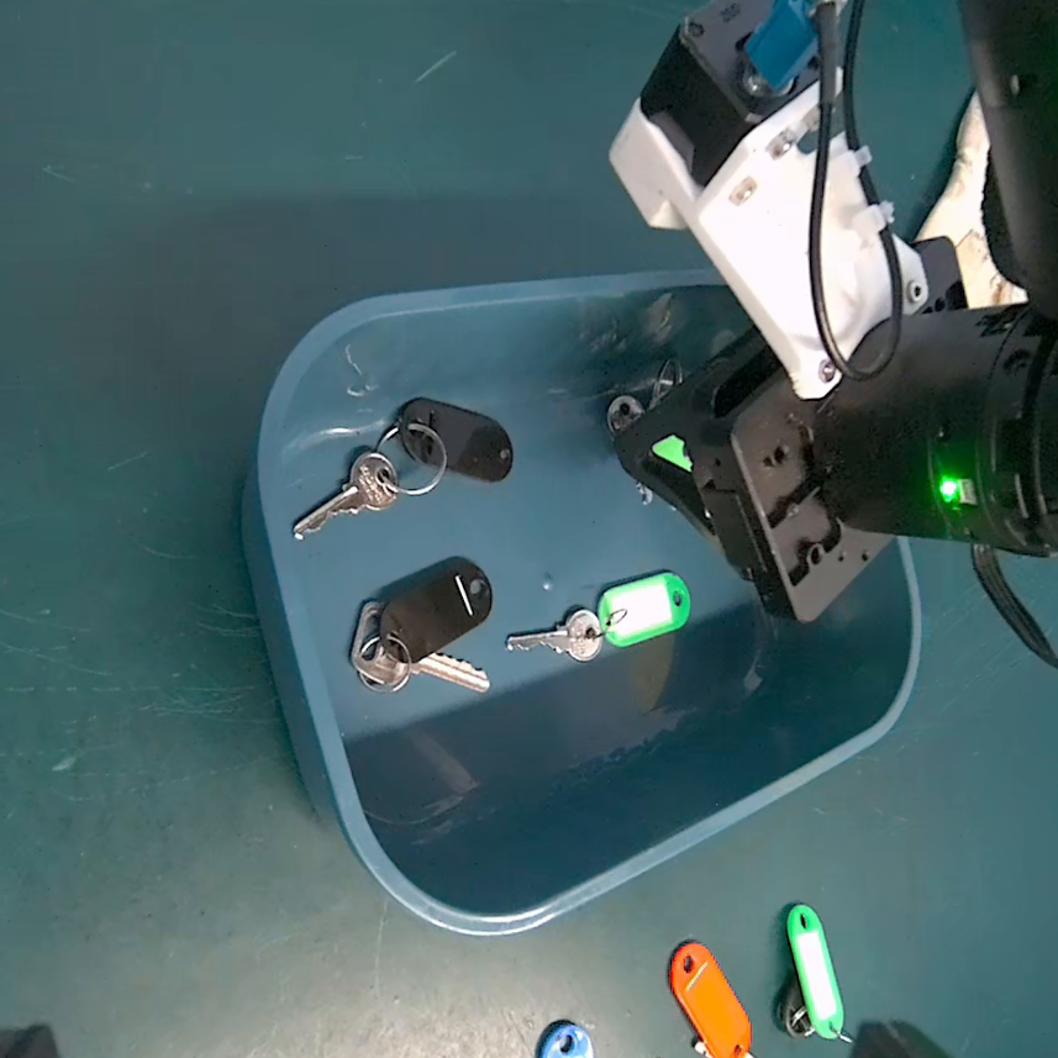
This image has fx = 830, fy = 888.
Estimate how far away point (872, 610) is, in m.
0.329
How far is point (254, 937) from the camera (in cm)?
24.9
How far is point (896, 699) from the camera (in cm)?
30.7
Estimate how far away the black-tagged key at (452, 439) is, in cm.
31.2
